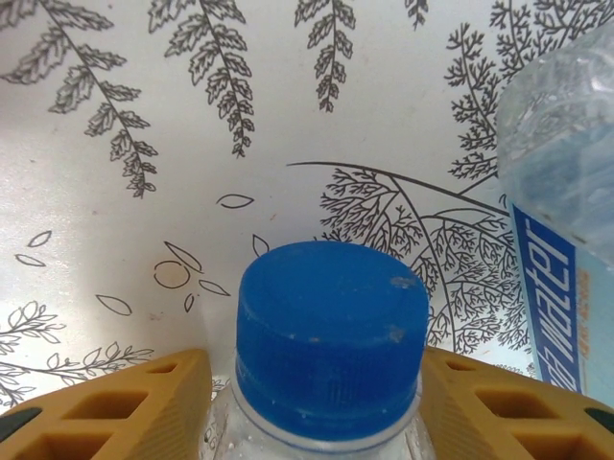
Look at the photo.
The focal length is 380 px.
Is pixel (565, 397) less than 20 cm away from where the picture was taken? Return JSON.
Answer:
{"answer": true}
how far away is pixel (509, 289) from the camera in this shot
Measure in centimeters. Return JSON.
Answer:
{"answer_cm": 10.6}
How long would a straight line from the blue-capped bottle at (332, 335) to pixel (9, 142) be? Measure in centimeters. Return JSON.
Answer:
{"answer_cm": 6.1}
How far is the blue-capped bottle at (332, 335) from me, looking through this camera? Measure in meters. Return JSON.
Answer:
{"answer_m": 0.061}
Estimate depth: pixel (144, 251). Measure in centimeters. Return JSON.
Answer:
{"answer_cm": 7.6}
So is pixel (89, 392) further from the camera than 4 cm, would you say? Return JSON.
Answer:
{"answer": true}
